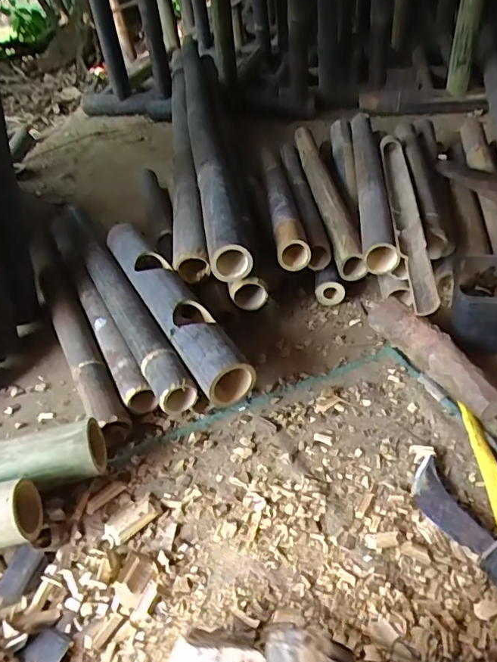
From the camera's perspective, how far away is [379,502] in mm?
613

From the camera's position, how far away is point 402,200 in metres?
0.914

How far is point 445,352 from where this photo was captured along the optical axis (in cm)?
71.1

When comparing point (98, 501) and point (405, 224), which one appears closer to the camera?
point (98, 501)

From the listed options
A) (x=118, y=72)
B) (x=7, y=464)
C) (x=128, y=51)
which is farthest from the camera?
(x=128, y=51)

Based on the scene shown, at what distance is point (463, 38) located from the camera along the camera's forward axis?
4.498 ft

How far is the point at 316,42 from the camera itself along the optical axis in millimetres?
1654

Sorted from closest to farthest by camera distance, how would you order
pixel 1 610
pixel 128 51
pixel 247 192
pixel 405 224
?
pixel 1 610
pixel 405 224
pixel 247 192
pixel 128 51

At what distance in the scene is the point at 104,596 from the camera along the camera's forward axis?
54.9 cm

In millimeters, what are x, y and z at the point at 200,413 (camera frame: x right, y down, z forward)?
(-73, 125, 737)

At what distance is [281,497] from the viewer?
24.52 inches

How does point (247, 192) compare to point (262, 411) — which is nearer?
point (262, 411)

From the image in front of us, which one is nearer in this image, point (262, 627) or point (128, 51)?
point (262, 627)

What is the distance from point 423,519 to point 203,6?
236.7 cm

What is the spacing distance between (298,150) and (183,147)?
0.989 feet

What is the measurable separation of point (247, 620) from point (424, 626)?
18.3 cm

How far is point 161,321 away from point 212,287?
13.7 cm

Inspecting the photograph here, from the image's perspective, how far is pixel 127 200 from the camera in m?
1.231

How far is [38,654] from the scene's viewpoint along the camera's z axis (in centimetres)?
50.7

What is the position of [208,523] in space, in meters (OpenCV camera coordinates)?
(-0.050, 0.241, 0.605)

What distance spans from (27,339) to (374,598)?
28.78 inches

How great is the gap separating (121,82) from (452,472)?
1.727 metres

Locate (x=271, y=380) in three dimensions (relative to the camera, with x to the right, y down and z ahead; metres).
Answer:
(0.037, 0.080, 0.792)
